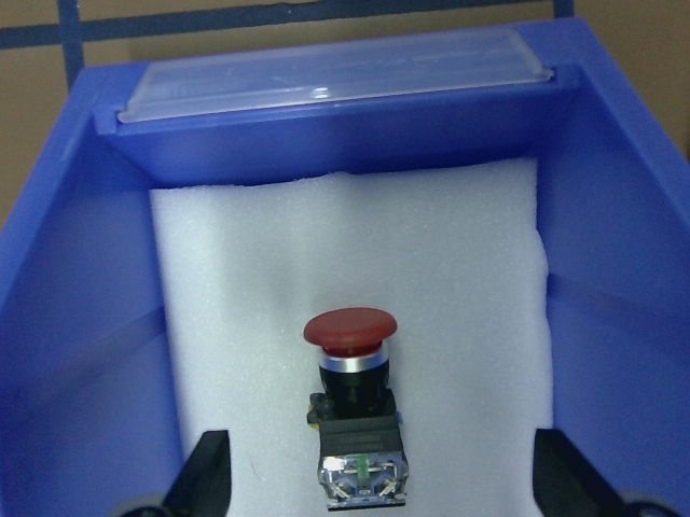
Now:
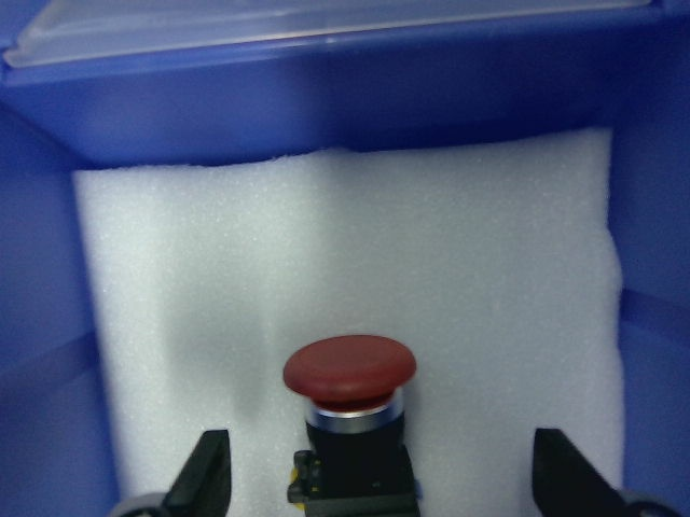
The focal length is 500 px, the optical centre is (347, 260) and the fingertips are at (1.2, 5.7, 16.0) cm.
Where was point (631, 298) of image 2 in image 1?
[554, 281]
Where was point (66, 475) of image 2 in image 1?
[136, 419]
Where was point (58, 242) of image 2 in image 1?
[141, 242]
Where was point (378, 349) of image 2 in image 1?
[370, 315]
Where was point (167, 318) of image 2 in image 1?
[217, 296]
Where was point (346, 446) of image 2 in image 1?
[348, 381]
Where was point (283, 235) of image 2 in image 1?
[301, 235]
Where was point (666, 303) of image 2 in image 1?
[574, 283]
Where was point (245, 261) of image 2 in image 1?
[274, 254]
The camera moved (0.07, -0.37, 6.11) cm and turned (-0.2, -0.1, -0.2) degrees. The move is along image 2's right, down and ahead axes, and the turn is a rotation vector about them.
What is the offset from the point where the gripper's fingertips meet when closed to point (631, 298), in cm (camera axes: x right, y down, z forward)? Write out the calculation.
Same point in image 1: (554, 281)
Lens distortion: small
Without the rotation = (554, 281) rotated by (0.2, 0.1, 0.2) degrees = (555, 280)
Parallax in x = 555 − 631 = -76 px
Pixels from centre = 555 − 347 = 208 px
Depth = (focal length × move right − pixels from centre × move ahead) ÷ parallax = (500 × 0.07 − 208 × 6.11) ÷ (-76) = (35 − 1270.88) ÷ (-76) = -1235.88 ÷ (-76) = 16.3 cm
Right of the camera = (x − centre x) × depth ÷ focal length = (631 − 347) × 16.3 ÷ 500 = 9.3 cm
Down from the camera = (y − centre y) × depth ÷ focal length = (298 − 260) × 16.3 ÷ 500 = 1.2 cm
From the fingertips = (right, down, depth) − fingertips = (9.3, 1.2, 16.3) − (1.2, 5.7, 16.0) = (8.1, -4.5, 0.3) cm
Is that point where the fingertips would close? no
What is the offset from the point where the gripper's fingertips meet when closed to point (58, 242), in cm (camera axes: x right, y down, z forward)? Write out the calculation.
Same point in image 1: (141, 242)
Lens distortion: small
Without the rotation = (141, 242) rotated by (0.2, 0.1, 0.2) degrees = (142, 240)
Parallax in x = 142 − 58 = 84 px
Pixels from centre = 142 − 347 = -205 px
Depth = (focal length × move right − pixels from centre × move ahead) ÷ parallax = (500 × 0.07 − (-205) × 6.11) ÷ 84 = (35 − (-1252.55)) ÷ 84 = 1287.55 ÷ 84 = 15.3 cm
Right of the camera = (x − centre x) × depth ÷ focal length = (58 − 347) × 15.3 ÷ 500 = -8.8 cm
Down from the camera = (y − centre y) × depth ÷ focal length = (242 − 260) × 15.3 ÷ 500 = -0.6 cm
From the fingertips = (right, down, depth) − fingertips = (-8.8, -0.6, 15.3) − (1.2, 5.7, 16.0) = (-10.0, -6.3, -0.7) cm
Is that point where the fingertips would close? no
